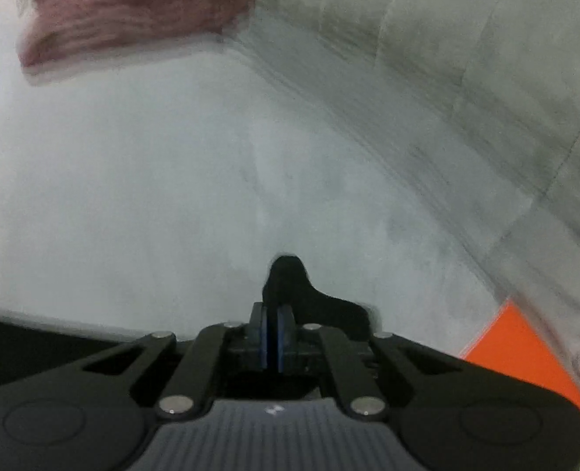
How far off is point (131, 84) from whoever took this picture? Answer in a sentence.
The depth of point (131, 84) is 414 mm.
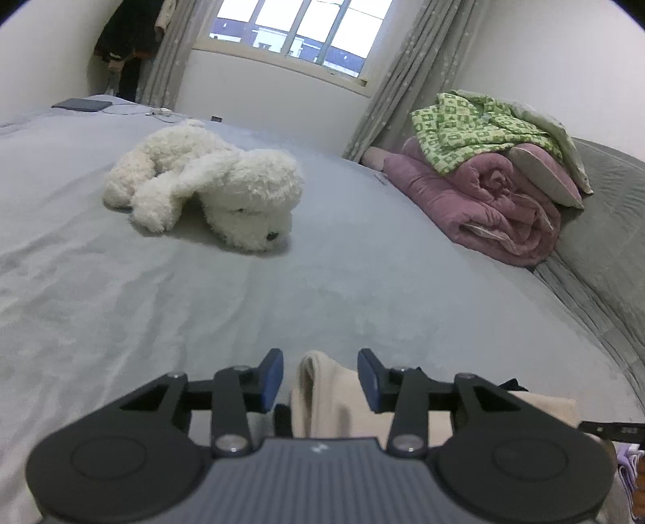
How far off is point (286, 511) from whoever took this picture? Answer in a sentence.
The depth of point (286, 511) is 40 mm.
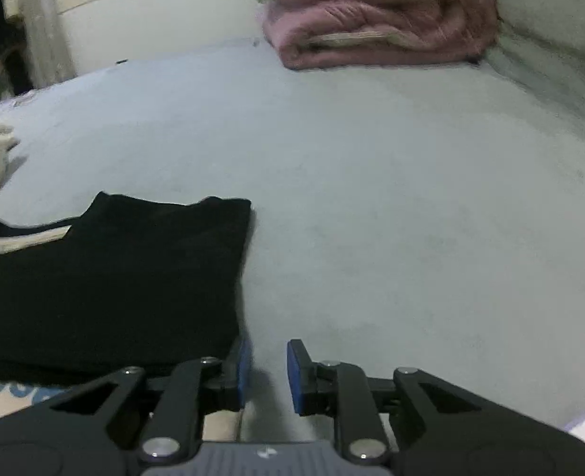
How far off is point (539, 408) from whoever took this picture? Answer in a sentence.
The depth of point (539, 408) is 132 mm.
